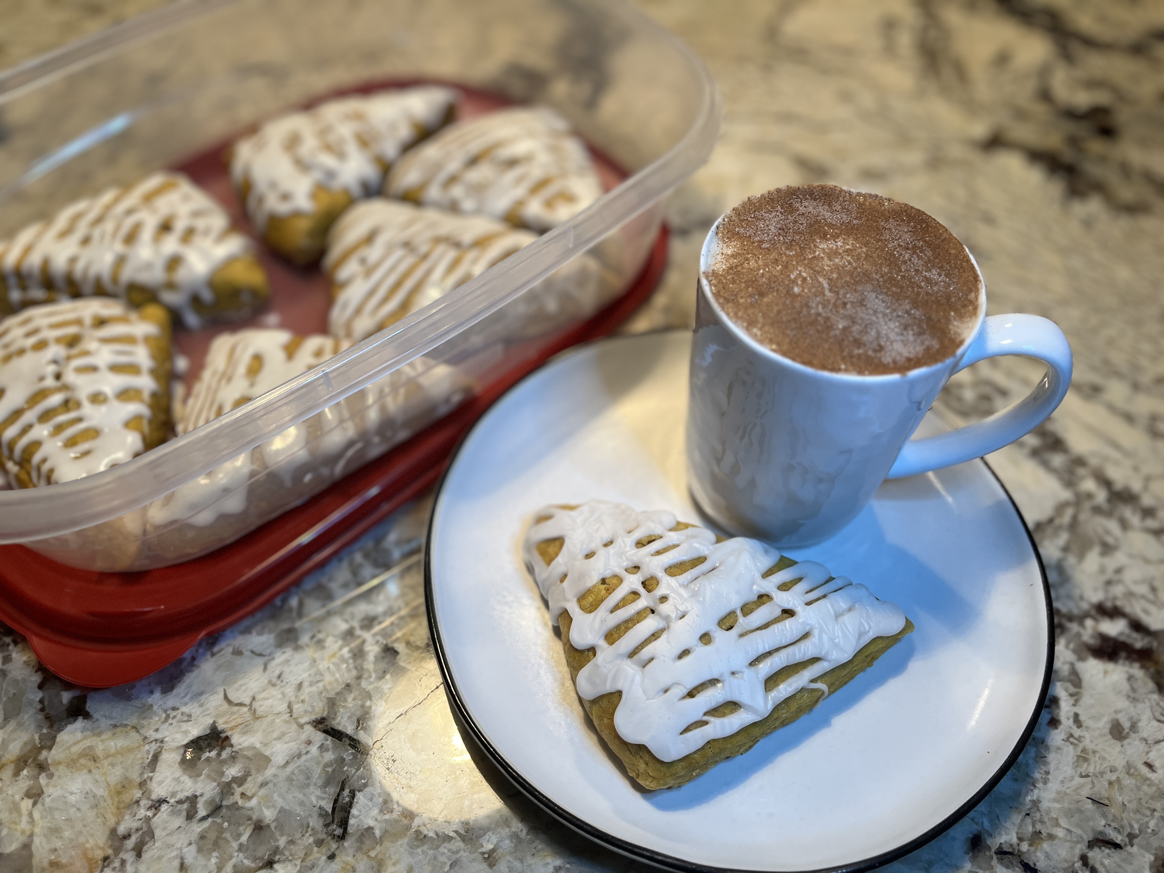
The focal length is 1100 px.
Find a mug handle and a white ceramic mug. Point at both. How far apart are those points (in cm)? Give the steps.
Mug handle: at (1009, 418), depth ≈ 33.1 cm
White ceramic mug: at (833, 421), depth ≈ 30.1 cm
Difference in the image plane ≈ 6.0 cm
Depth difference = 33.1 - 30.1 = 3.0 cm
Straight-line distance = √(difference in the image plane² + depth difference²) = √(6.0² + 3.0²) = 6.7 cm
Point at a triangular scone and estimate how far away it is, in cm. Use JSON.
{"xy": [694, 633], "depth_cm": 31.7}
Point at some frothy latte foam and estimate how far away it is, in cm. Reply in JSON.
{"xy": [845, 281], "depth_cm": 30.8}
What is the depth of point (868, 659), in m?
0.34
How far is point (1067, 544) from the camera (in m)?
0.40
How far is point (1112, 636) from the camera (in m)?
0.37
